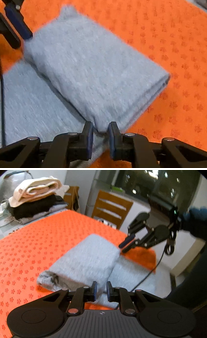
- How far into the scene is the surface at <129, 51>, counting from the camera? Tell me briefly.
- Depth: 228 mm.
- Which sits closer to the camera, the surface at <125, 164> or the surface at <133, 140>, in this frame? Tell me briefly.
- The surface at <133, 140> is closer to the camera.
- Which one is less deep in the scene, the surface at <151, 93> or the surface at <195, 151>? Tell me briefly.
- The closer one is the surface at <195, 151>.
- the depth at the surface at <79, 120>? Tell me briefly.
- Looks like 181 mm.
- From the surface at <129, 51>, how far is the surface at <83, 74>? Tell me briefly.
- ~69 mm
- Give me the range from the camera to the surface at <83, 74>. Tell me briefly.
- Around 201 mm.
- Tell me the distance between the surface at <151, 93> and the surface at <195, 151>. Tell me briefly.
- roughly 125 mm
